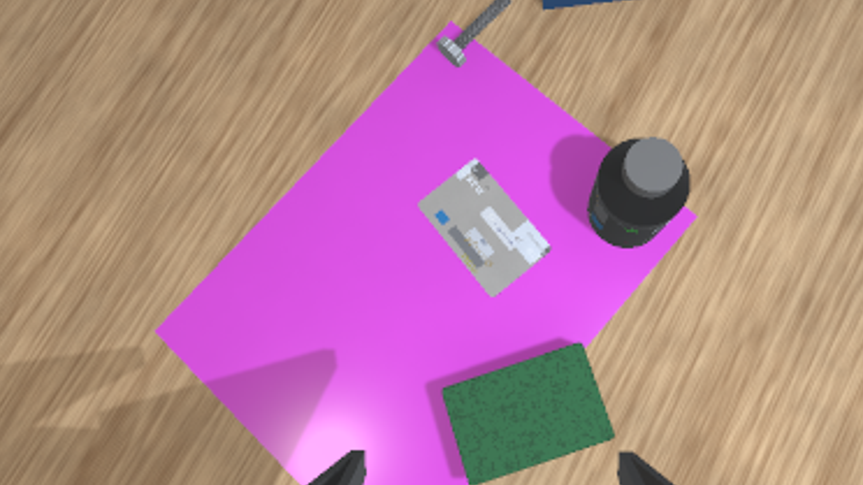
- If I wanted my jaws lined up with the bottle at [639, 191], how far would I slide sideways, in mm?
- 78 millimeters right
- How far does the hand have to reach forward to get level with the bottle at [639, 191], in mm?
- 187 millimeters
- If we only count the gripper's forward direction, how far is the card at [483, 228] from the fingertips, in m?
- 0.288 meters
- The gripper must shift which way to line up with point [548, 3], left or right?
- Right
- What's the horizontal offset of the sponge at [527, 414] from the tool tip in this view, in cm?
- 2.1 centimeters right
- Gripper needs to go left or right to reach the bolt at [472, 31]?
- Left
